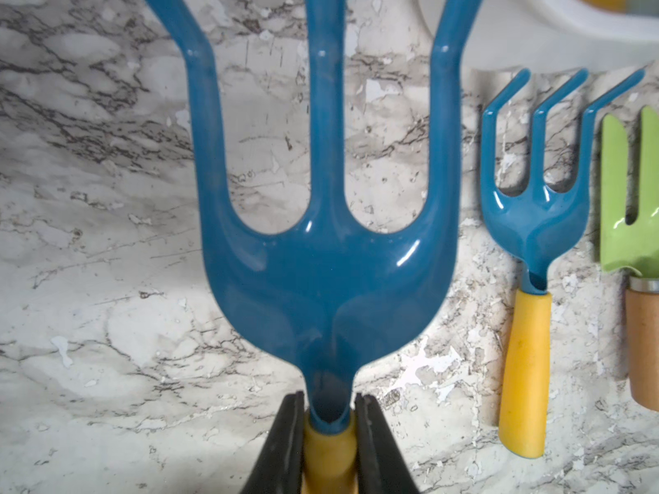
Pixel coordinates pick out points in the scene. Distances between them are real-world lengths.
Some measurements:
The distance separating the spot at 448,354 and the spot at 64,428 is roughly 22 centimetres.
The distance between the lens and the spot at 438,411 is 19 centimetres.
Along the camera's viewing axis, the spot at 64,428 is 14 centimetres out.
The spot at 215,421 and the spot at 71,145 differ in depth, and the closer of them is the spot at 71,145.
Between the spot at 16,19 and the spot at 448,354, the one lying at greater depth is the spot at 448,354.
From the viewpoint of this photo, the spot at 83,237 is 13 centimetres away.
